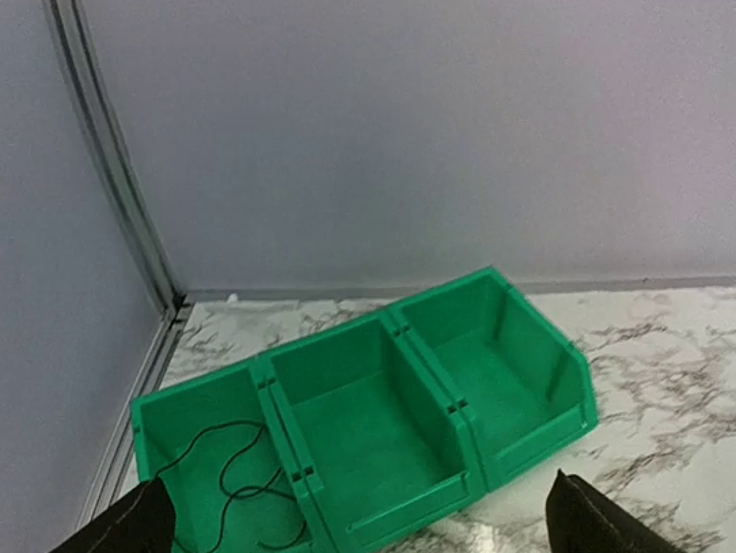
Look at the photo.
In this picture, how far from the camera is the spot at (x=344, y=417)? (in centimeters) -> 41.5
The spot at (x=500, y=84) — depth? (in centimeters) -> 40.2
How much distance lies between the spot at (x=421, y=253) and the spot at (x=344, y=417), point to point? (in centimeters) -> 21.7
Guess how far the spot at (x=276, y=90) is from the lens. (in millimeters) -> 420
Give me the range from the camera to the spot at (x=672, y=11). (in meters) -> 0.327
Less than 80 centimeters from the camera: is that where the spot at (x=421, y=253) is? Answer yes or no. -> Yes.
